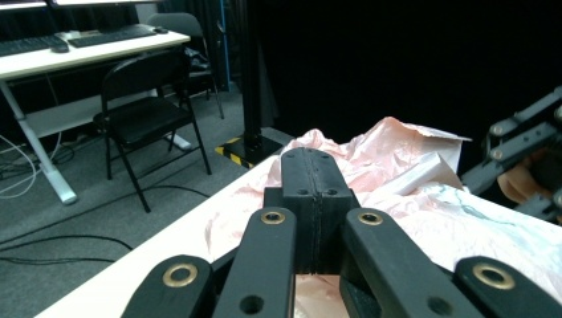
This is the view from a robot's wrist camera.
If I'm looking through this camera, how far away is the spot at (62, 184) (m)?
1.65 meters
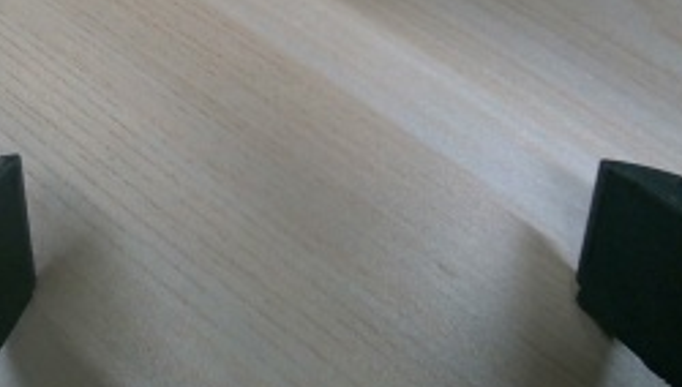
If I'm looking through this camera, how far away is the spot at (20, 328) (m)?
0.09 meters
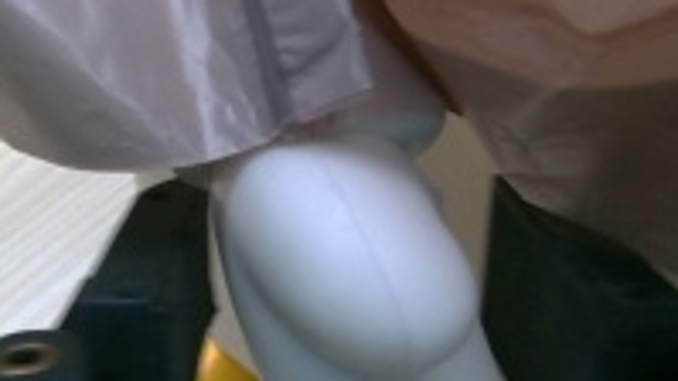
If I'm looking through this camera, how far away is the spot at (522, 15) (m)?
0.08 meters
